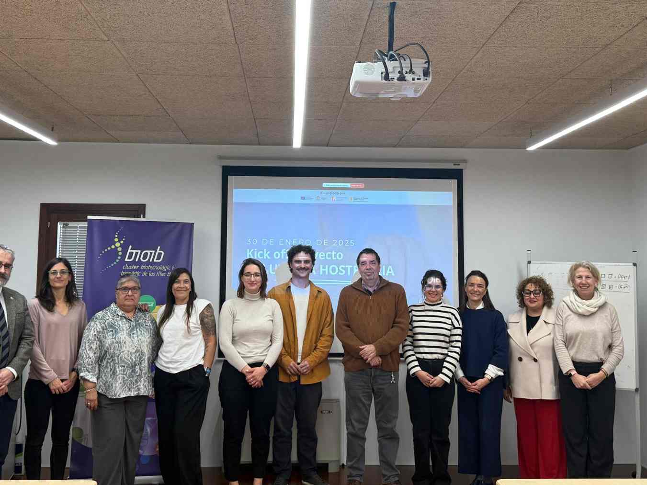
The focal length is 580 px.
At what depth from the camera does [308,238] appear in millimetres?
5409

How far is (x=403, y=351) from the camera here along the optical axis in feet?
14.5

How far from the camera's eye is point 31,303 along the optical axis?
392 centimetres

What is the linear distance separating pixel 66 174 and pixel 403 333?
3.47m

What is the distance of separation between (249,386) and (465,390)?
1.62 m

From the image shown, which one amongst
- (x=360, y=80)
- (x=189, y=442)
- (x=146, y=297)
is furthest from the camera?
(x=146, y=297)

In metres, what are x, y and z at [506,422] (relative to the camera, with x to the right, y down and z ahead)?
(1.69, 1.66, 5.34)

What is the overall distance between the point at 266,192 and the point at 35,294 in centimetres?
232

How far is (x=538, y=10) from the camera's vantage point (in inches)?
107

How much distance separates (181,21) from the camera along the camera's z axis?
2.83 meters

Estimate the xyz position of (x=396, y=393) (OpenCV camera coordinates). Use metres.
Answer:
(0.55, 1.14, 4.33)

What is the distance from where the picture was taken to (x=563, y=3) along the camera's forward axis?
104 inches

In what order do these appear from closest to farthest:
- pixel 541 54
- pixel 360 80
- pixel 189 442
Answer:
1. pixel 360 80
2. pixel 541 54
3. pixel 189 442

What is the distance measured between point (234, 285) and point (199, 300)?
1.18 m

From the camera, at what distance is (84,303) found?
4214 mm

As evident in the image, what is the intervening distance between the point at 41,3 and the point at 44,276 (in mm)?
1943

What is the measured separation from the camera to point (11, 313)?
11.8ft

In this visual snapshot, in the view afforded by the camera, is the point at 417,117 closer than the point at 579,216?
Yes

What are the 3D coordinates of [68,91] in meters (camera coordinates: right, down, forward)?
(-1.73, -1.02, 3.88)

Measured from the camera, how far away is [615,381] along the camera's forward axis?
188 inches

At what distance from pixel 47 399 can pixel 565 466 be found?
3849 mm

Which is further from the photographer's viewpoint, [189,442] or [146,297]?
[146,297]

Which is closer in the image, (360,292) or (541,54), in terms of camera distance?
(541,54)
